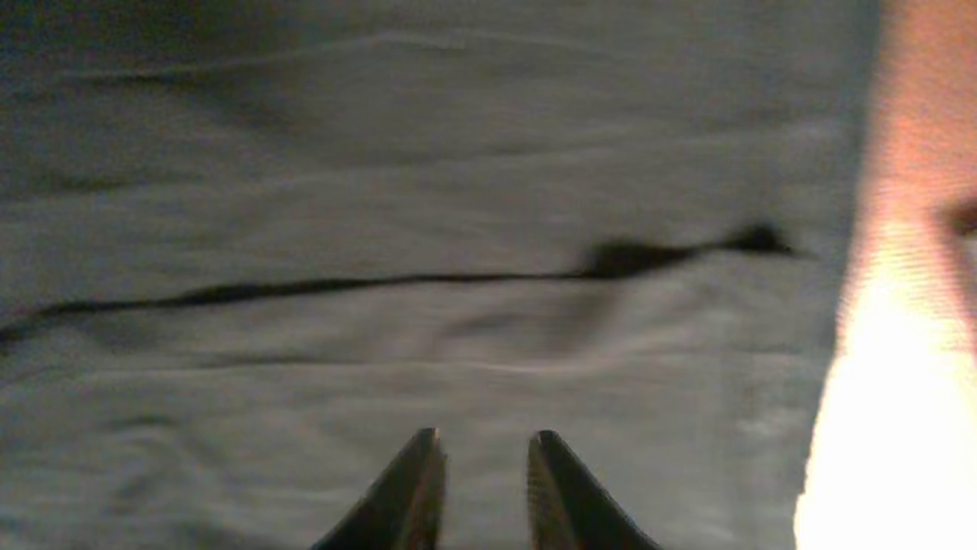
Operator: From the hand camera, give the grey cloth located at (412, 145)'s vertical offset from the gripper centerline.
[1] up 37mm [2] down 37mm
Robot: 1
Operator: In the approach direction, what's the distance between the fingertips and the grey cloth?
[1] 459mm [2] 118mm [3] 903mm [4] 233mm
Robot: 2
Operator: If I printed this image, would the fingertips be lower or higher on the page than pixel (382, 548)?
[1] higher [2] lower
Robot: 1
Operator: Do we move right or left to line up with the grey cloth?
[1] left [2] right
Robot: 1
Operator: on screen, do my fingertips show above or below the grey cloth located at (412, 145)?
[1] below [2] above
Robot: 1
